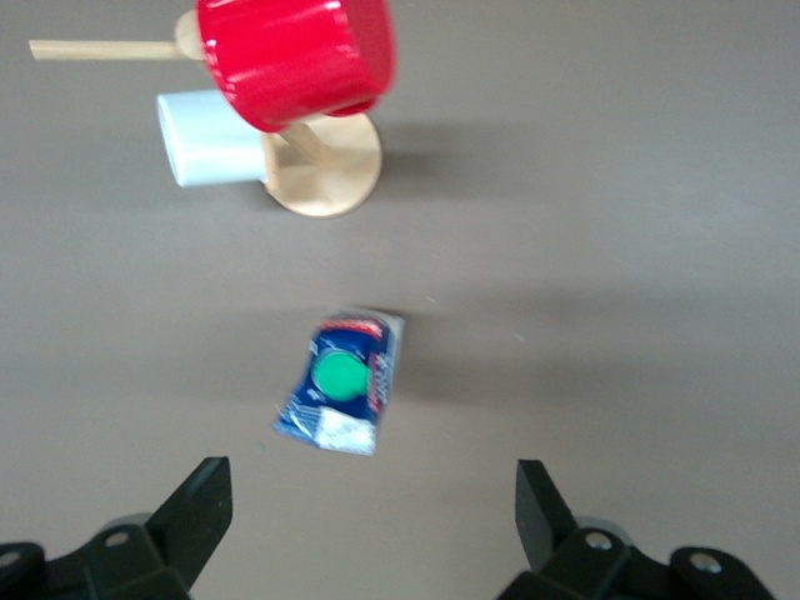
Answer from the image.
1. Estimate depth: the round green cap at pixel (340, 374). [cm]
The depth of the round green cap at pixel (340, 374) is 32.5 cm.
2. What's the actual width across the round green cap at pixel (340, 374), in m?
The real-world width of the round green cap at pixel (340, 374) is close to 0.037 m.
